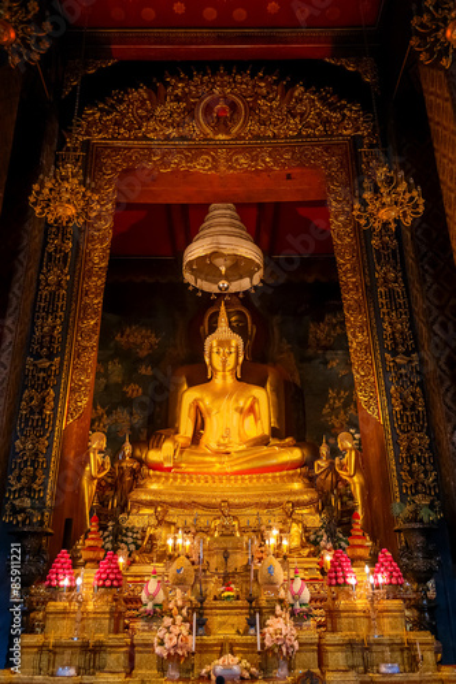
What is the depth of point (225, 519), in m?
5.152
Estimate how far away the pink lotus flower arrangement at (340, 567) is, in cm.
398.8
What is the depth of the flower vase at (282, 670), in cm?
337.1
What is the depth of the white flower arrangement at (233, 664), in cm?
331.1
